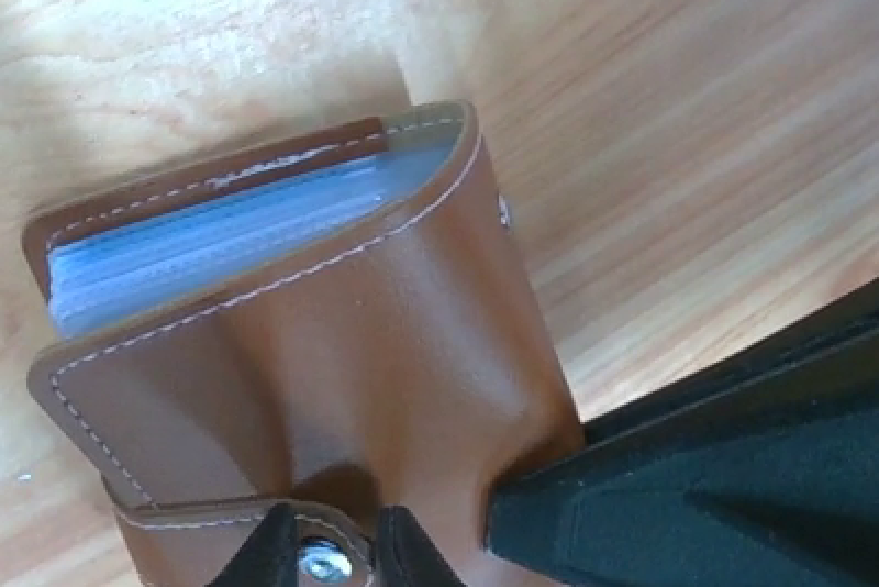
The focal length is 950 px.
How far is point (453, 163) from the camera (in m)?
0.130
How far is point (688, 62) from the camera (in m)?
0.166
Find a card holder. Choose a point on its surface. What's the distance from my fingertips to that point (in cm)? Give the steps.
Where the fingertips would meet: at (342, 527), depth ≈ 14.9 cm
Card holder: at (332, 377), depth ≈ 13.7 cm
Forward = object depth − fingertip depth = 13.7 − 14.9 = -1.2 cm
Right of the fingertips ≈ -0.1 cm
Down from the fingertips ≈ -2.3 cm
Distance = √(forward² + right² + down²) = √((-1.2)² + (-0.1)² + (-2.3)²) = 2.6 cm
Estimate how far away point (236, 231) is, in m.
0.141
